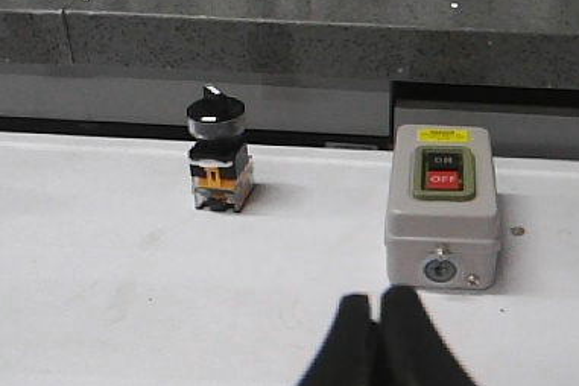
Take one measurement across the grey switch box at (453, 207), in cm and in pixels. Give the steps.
Physical size ≈ 5.6 cm
Opposite edges: (388, 205), (499, 210)
Size in pixels = sqrt((499 - 388)^2 + (210 - 205)^2) = 111 px
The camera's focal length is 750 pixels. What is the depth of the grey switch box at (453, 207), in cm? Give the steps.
Depth = focal length * physical size / size in pixels = 750 * 5.6 / 111 = 37.8 cm
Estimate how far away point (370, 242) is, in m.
0.441
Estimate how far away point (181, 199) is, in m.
0.481
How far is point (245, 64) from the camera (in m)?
0.510
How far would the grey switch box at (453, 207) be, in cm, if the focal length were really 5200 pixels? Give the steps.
Depth = focal length * physical size / size in pixels = 5200 * 5.6 / 111 = 262.3 cm
